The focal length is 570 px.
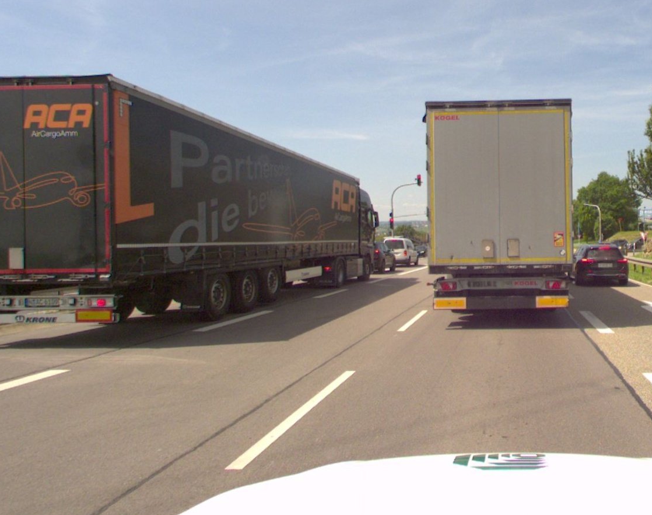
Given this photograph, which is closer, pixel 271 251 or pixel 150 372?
pixel 150 372

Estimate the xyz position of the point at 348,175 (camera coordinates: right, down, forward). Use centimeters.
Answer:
(93, -291, 2084)

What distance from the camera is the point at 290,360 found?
7.91 metres

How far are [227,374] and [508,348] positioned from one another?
12.0 ft

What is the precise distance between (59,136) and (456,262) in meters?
6.21

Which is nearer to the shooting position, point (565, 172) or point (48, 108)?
point (565, 172)

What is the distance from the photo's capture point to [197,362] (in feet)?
27.1

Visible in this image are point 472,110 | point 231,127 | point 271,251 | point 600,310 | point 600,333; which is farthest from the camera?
point 271,251

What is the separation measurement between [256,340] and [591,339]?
5.26m

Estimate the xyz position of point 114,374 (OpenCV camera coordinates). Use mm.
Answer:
(-2348, 1349, 7763)

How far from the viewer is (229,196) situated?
499 inches

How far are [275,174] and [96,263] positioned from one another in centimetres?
607

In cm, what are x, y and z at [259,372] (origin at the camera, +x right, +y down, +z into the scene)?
(-70, 135, 733)

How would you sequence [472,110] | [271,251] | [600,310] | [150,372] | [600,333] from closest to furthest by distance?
[150,372] → [600,333] → [472,110] → [600,310] → [271,251]

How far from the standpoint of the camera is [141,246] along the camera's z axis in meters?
10.1

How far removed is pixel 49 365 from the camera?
9.04 m

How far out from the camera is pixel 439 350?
26.1 ft

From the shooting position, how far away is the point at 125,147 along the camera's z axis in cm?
968

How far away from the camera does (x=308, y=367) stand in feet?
24.3

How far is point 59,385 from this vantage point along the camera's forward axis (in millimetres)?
7330

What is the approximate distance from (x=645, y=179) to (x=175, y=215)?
29097 millimetres

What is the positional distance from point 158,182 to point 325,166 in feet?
28.5

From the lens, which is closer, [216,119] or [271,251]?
[216,119]
